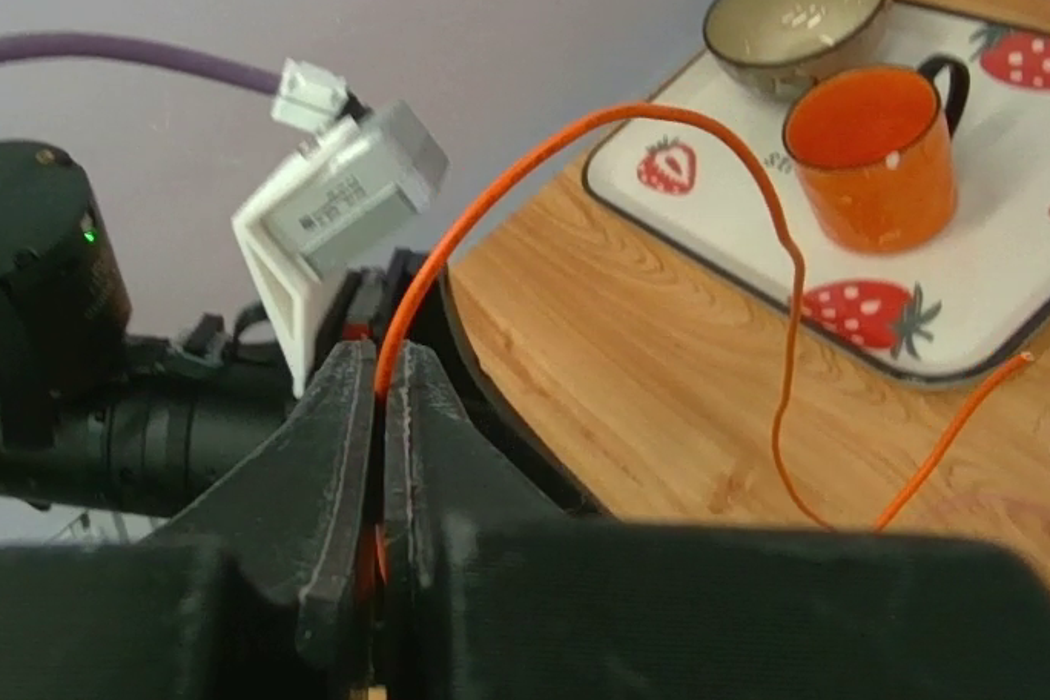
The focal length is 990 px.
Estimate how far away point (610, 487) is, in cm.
62.0
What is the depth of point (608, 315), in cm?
71.1
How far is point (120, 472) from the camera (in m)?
0.29
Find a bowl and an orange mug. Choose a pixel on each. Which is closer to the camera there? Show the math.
Bowl: pixel (797, 16), depth ≈ 73.5 cm
Orange mug: pixel (872, 120), depth ≈ 60.5 cm
Compare the depths: 60.5 < 73.5
Closer: orange mug
